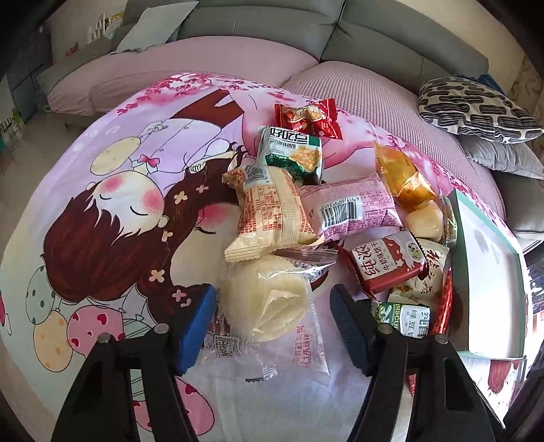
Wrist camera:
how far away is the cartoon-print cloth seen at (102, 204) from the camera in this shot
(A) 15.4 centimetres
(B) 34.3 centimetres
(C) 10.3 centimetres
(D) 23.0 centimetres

A

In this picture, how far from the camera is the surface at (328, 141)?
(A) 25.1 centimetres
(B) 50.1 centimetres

A

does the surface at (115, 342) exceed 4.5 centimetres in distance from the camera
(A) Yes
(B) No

A

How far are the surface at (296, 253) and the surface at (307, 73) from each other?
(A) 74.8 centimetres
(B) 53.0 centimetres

B

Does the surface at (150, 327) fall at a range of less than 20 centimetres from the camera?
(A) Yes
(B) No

A

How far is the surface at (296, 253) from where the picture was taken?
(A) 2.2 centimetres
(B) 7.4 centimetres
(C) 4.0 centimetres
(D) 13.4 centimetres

D

